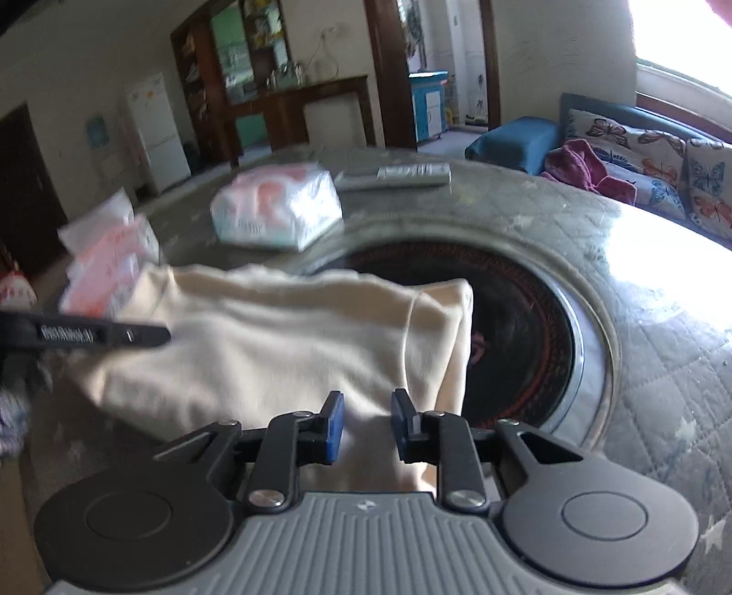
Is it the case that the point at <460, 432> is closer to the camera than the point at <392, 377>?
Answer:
yes
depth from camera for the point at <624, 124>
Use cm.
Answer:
102.0 centimetres
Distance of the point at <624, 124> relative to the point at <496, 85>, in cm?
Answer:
74.1 centimetres
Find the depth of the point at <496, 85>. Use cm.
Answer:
144.1 centimetres
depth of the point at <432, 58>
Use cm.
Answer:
303.8 centimetres
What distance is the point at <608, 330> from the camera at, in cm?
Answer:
19.9 centimetres
